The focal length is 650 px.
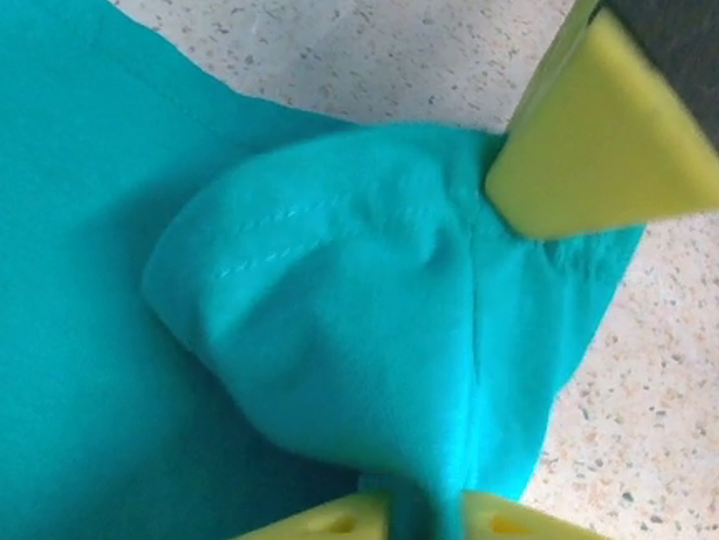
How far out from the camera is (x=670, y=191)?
9.4cm

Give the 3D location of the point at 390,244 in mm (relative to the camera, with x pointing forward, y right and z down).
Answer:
(114, 6, -4)

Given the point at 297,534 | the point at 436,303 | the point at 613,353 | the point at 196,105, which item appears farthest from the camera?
the point at 613,353

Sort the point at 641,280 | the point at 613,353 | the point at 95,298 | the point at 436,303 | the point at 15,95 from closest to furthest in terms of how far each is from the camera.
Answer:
the point at 436,303 < the point at 95,298 < the point at 15,95 < the point at 613,353 < the point at 641,280

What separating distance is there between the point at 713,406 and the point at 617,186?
0.138 metres

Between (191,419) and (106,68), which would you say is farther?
(106,68)

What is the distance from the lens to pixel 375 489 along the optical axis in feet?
0.293

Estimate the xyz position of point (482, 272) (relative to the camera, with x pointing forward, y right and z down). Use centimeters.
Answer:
(11.8, 2.3, 0.0)

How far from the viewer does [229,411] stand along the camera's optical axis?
5.07 inches

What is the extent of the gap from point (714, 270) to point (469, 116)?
12.0cm

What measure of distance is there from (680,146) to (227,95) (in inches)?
5.00

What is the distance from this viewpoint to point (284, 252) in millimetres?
114

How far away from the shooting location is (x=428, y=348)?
9.8 centimetres

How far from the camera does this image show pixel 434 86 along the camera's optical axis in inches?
9.26

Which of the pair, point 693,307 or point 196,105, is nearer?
point 196,105

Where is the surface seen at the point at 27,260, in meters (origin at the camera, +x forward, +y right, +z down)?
(0.128, -0.063, -0.002)

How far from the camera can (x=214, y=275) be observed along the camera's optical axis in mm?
113

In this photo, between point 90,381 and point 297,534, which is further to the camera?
point 90,381

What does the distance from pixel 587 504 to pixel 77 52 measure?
17.0 centimetres

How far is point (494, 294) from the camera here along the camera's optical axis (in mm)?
119

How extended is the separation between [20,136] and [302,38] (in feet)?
0.334

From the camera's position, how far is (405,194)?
11.7 centimetres
